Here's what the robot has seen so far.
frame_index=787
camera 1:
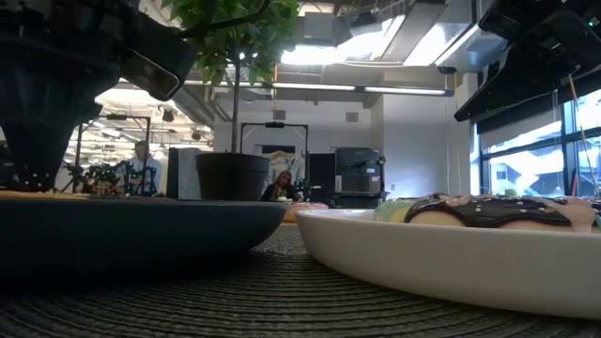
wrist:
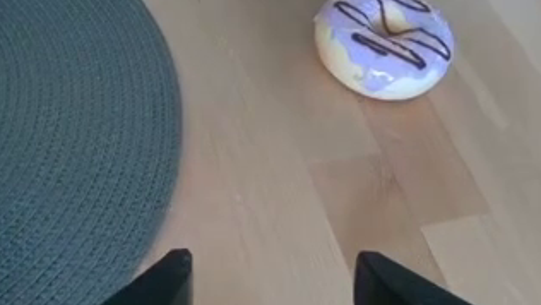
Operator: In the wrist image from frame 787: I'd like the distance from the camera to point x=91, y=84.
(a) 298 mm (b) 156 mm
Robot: (a)
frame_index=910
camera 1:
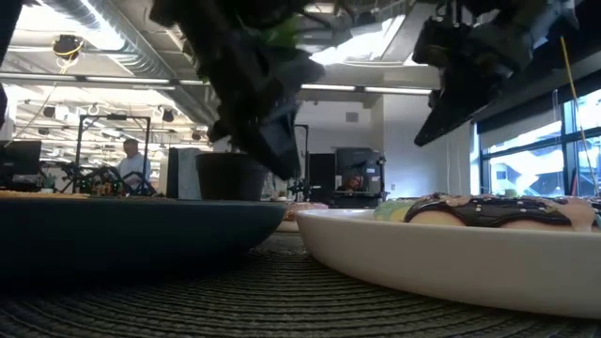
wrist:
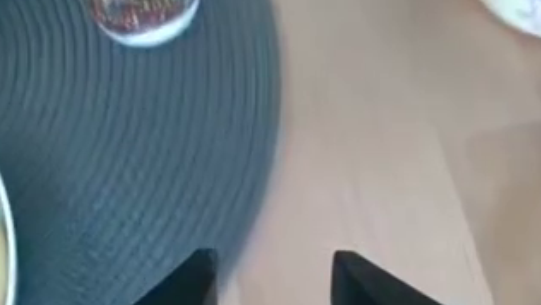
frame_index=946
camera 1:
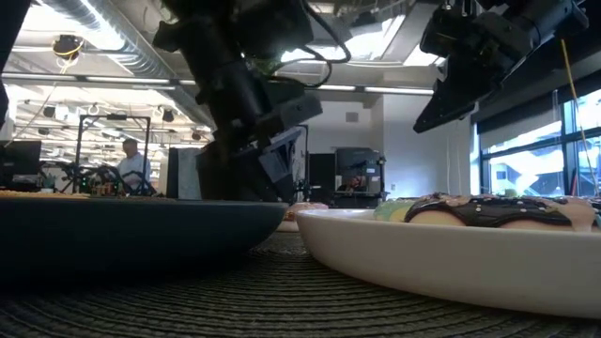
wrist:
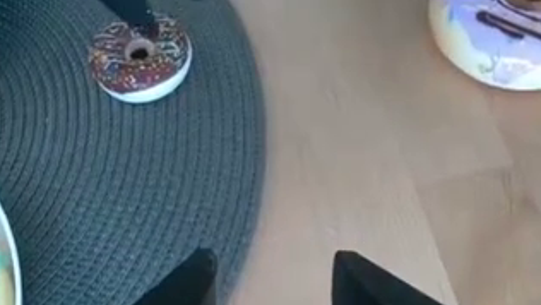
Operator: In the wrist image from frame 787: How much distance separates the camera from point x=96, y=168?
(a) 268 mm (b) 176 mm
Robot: (a)
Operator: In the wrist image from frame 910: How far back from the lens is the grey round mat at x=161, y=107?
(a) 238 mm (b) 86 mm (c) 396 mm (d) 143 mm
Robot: (a)
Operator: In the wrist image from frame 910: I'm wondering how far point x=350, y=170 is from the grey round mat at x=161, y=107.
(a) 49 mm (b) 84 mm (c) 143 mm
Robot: (b)
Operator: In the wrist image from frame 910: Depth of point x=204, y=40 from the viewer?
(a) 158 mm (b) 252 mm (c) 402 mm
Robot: (b)
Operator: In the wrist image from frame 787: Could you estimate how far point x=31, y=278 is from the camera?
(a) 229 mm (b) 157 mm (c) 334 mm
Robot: (a)
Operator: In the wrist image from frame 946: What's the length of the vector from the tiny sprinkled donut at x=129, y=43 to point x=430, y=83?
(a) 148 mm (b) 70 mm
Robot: (a)
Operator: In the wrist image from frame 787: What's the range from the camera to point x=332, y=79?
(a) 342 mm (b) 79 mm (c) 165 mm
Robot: (a)
